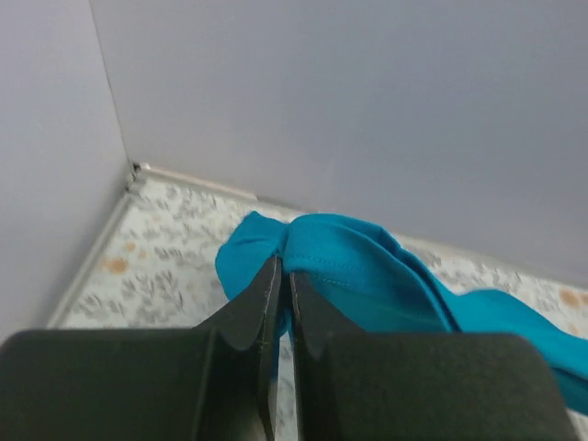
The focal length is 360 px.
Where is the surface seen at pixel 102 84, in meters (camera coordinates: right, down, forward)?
(-0.274, -0.208, 0.531)

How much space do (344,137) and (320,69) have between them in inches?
4.73

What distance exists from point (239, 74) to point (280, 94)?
0.065m

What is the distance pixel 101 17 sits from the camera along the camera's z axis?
1.573 ft

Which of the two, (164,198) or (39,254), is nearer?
(39,254)

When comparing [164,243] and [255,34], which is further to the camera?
[164,243]

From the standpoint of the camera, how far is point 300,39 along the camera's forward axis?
1.518 feet

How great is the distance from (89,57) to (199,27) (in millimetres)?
156

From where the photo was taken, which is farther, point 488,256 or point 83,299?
point 488,256

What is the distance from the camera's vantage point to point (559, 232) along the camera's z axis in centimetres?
65.5

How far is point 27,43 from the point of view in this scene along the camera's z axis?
0.366 metres

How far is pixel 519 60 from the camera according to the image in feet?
1.432

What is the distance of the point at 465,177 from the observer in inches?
23.41

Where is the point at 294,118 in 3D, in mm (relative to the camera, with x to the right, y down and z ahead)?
(12, -164, 563)

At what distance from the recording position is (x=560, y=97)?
0.463 m

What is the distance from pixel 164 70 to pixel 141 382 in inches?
22.80

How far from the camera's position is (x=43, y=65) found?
1.304ft

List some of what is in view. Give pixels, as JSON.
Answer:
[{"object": "teal-blue cotton t-shirt", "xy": [358, 277]}]
